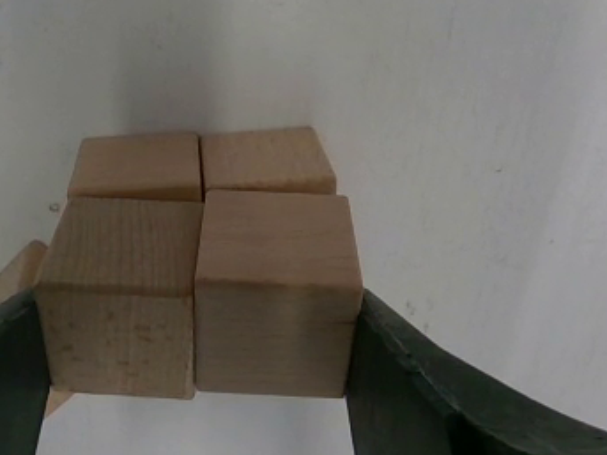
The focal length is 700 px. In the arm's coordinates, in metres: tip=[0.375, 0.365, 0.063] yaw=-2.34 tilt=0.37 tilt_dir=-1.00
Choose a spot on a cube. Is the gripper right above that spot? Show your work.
Cube: pixel (276, 264)
Spot straight below the gripper: (198, 298)
Error right in the image ≈ 0.014 m
Error up in the image ≈ 0.016 m
Image right, in the arm's axes = (cos(yaw), sin(yaw)) = (cos(-2.34), sin(-2.34)) = (-0.696, -0.718)
Image up, in the arm's axes = (-sin(yaw), cos(yaw)) = (0.718, -0.696)
Move = error right * image right + error up * image up = 0.014 * (-0.696, -0.718) + 0.016 * (0.718, -0.696) = (0.002, -0.021) m
New position = tip + move = (0.375, 0.365) + (0.002, -0.021) = (0.377, 0.344) m
Distance to move = sqrt(0.002^2 + (-0.021)^2) = 0.021 m
Lined up (within 0.02 m)? 0.021 >= 0.02, so no
